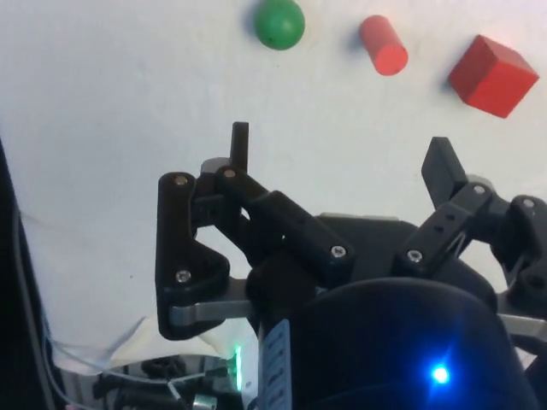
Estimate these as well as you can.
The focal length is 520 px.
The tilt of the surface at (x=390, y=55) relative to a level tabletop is 6 deg.
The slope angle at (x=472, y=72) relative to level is 88 deg.
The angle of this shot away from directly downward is 41 deg.
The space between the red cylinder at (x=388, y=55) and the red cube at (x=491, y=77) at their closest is 7.9 centimetres.
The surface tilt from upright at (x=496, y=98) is 89 deg.
